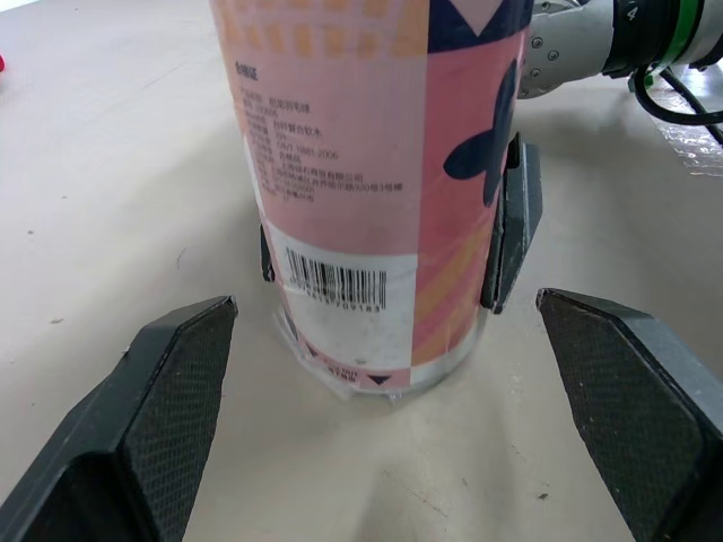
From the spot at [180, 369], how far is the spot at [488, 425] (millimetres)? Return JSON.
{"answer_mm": 87}
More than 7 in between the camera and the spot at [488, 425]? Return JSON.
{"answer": false}
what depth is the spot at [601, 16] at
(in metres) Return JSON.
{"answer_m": 0.219}
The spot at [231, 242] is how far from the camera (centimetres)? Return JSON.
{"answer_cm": 19.5}
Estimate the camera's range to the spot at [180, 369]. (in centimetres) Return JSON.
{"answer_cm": 7.2}
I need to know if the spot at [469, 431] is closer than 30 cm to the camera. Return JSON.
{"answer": true}
